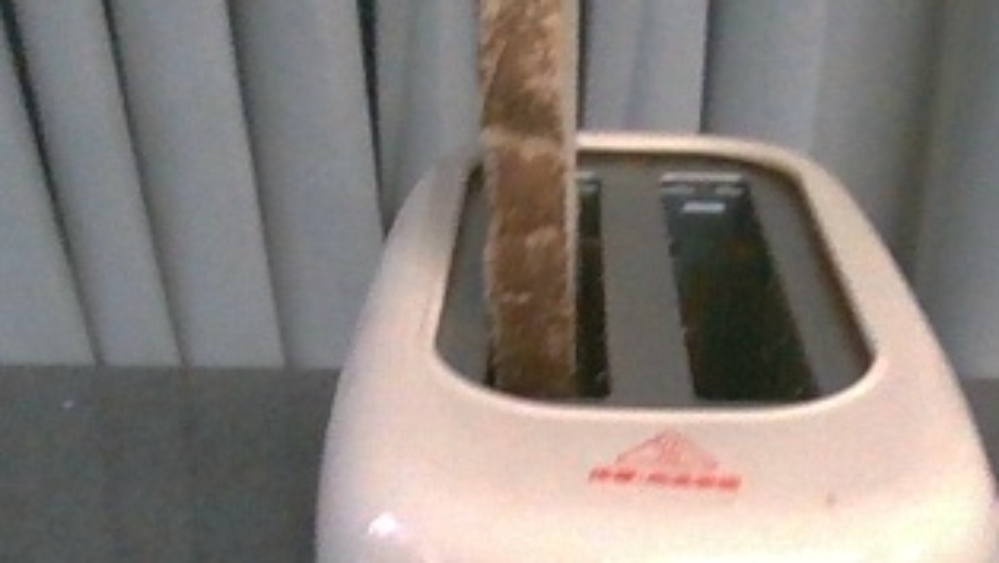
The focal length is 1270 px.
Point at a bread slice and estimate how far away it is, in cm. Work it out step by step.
Position in the image: (532, 151)
Opposite edges: (485, 157), (574, 157)
Size in the image = 574 - 485 = 89 px
Actual size ≈ 1.8 cm
Distance from the camera = focal length · actual size / size in the image = 1270 · 1.8 / 89 = 25.7 cm
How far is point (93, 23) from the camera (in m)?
0.499
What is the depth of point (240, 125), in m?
0.523
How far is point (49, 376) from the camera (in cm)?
58.8
